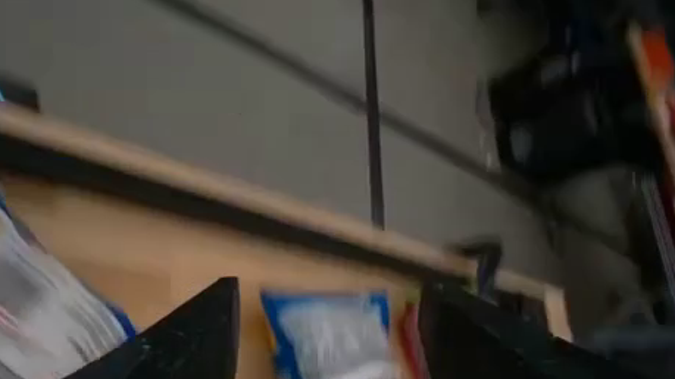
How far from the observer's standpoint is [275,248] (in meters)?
0.351

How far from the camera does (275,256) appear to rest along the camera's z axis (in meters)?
0.350

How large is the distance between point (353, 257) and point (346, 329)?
94 millimetres

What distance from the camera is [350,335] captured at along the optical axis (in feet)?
1.029

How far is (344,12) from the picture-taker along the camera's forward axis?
169.3cm

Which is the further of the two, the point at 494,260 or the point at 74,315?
the point at 494,260

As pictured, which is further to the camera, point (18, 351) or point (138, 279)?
point (138, 279)

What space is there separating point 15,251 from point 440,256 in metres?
0.356

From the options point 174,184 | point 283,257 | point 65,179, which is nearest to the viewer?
point 65,179

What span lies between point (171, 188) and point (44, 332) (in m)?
0.114

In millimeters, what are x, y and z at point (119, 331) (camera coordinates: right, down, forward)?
(-125, 81, 258)

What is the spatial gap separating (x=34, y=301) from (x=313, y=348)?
164mm

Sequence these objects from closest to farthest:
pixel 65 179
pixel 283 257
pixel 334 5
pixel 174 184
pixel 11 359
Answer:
1. pixel 11 359
2. pixel 65 179
3. pixel 174 184
4. pixel 283 257
5. pixel 334 5

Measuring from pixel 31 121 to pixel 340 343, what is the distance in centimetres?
22.6

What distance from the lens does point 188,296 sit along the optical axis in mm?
293

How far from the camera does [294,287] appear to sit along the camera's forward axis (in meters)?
0.354

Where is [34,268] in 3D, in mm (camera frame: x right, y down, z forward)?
(-161, 42, 236)

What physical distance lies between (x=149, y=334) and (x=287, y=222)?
288mm

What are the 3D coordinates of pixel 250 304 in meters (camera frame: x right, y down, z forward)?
(-0.061, 0.080, 0.323)

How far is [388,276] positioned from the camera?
0.430 m

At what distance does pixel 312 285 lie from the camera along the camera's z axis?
14.43 inches

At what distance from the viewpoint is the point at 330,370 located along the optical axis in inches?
11.65

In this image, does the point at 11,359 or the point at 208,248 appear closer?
the point at 11,359
